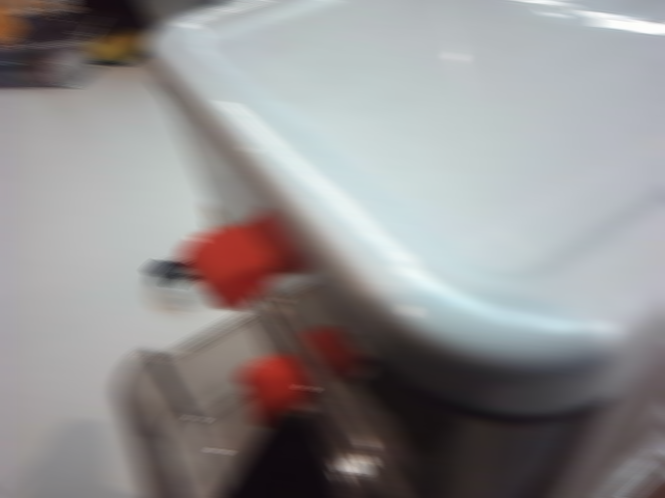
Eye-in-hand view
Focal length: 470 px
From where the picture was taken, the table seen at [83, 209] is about 51 cm away.
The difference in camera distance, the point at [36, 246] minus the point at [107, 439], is 16 cm.
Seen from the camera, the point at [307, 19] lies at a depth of 11 cm.
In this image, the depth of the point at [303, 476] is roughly 8 cm.
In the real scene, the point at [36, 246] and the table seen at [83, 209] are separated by 6 cm, point to point.
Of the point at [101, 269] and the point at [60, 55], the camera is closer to the point at [101, 269].
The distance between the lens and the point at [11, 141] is 65 cm.
